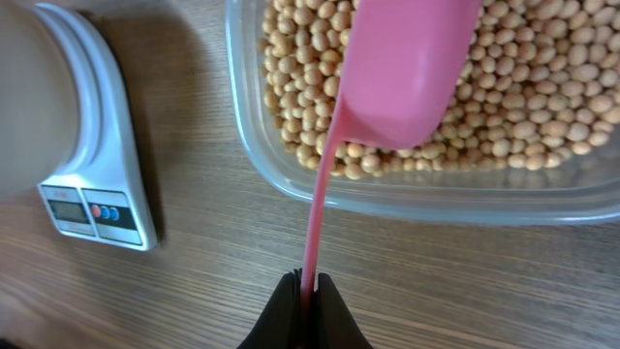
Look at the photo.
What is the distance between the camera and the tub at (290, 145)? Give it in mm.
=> 142 mm
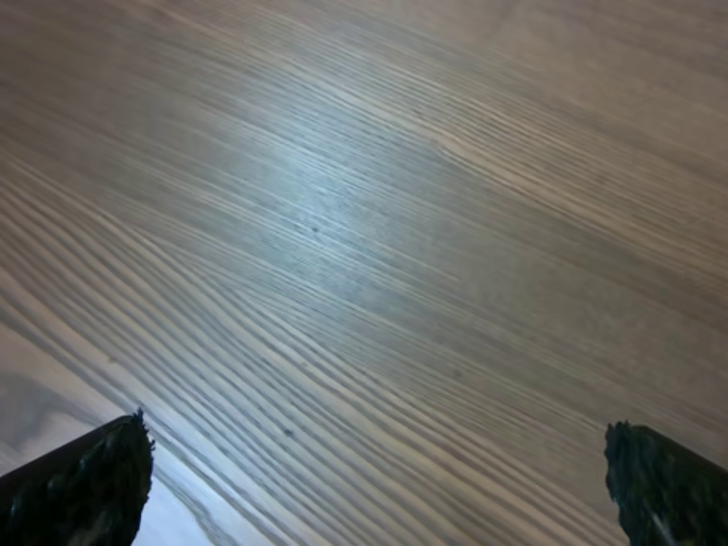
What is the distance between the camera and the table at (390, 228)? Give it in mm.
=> 268 mm
